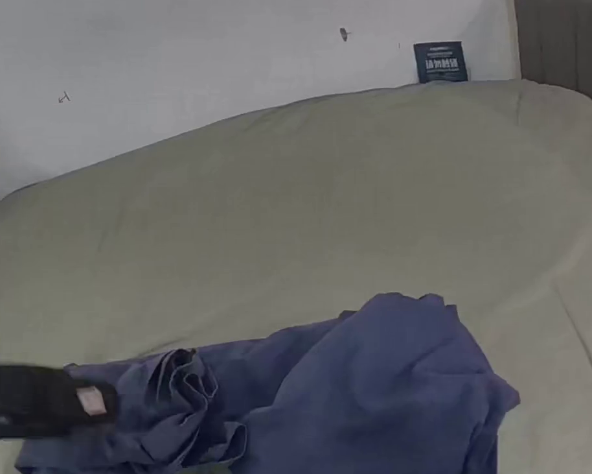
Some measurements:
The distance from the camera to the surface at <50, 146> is 47.3 inches.
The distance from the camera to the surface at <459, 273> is 15.2 inches.
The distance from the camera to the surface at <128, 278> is 19.0 inches.
